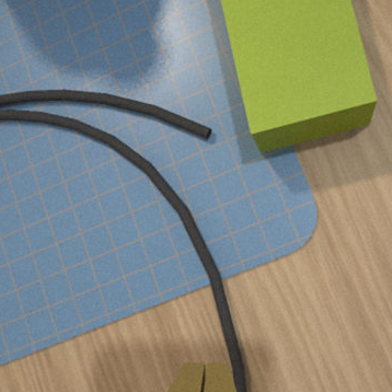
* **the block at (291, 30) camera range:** 7.1 inches
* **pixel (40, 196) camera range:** 9.0 inches
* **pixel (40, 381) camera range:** 8.5 inches
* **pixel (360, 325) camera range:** 7.3 inches
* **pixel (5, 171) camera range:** 9.2 inches
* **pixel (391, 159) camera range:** 7.5 inches
